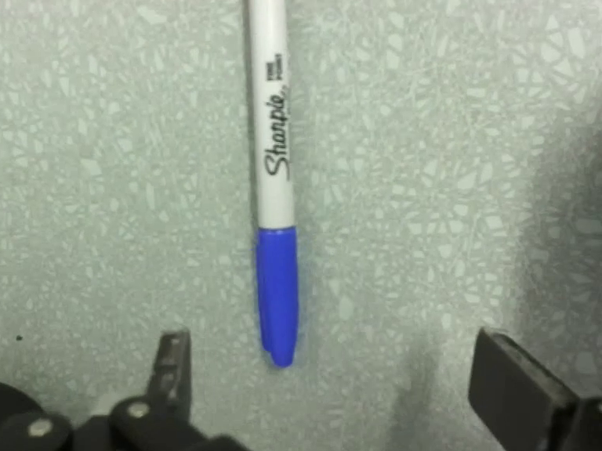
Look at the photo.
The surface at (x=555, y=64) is 0.0 cm above the table.
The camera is 19.4 cm above the table.
